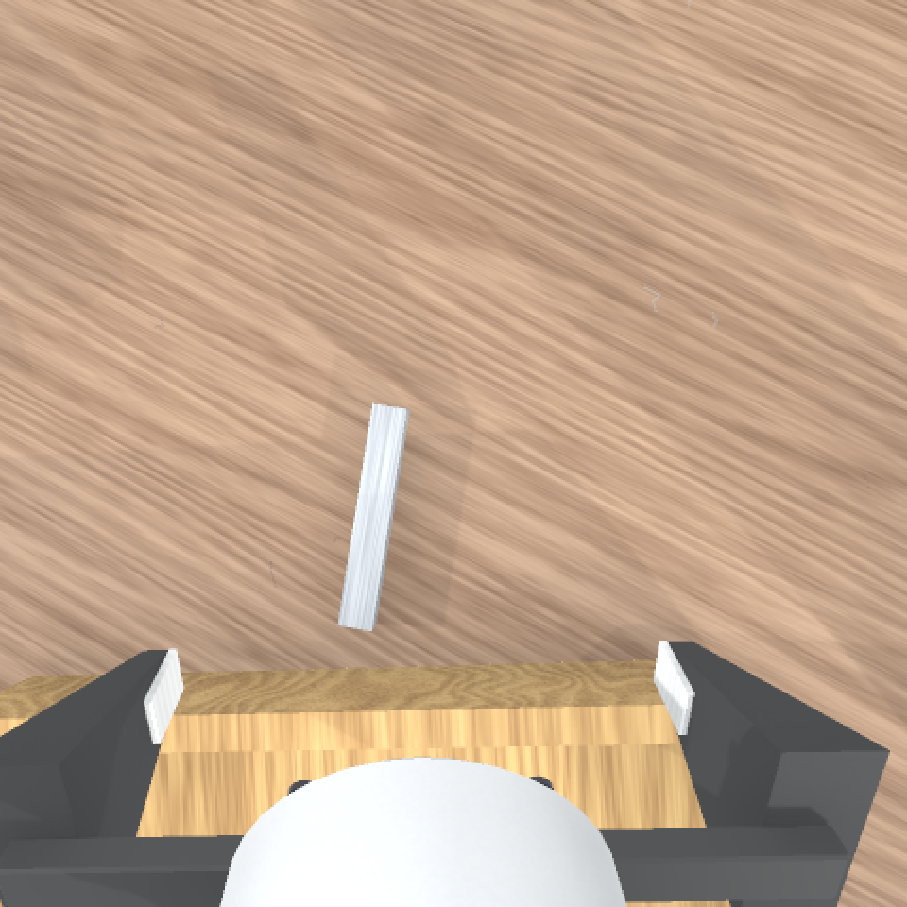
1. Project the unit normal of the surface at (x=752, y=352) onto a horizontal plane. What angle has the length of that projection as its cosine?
90 deg
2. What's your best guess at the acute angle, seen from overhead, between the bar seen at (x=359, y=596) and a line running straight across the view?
81 deg
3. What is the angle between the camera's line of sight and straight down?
2 deg
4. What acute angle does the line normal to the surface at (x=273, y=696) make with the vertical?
90 deg
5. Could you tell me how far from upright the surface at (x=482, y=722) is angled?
90 deg
